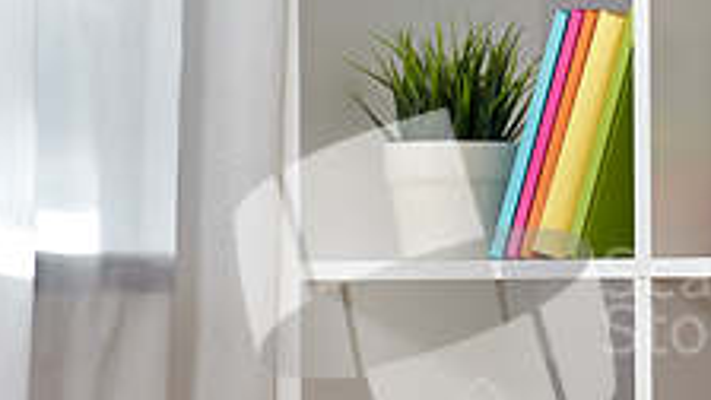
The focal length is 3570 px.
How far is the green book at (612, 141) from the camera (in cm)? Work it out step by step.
Edges: (629, 13), (628, 253)
Physical span ≈ 20.5 cm
Span in the image = √((629 - 628)² + (253 - 13)²) = 240 px
Depth = focal length · physical span / span in the image = 3570 · 20.5 / 240 = 304.9 cm
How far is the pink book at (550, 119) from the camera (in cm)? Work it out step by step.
Edges: (585, 10), (515, 258)
Physical span ≈ 22.1 cm
Span in the image = √((585 - 515)² + (258 - 10)²) = 258 px
Depth = focal length · physical span / span in the image = 3570 · 22.1 / 258 = 305.8 cm
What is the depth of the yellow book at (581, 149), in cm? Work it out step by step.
Edges: (616, 13), (553, 258)
Physical span ≈ 21.6 cm
Span in the image = √((616 - 553)² + (258 - 13)²) = 253 px
Depth = focal length · physical span / span in the image = 3570 · 21.6 / 253 = 304.8 cm
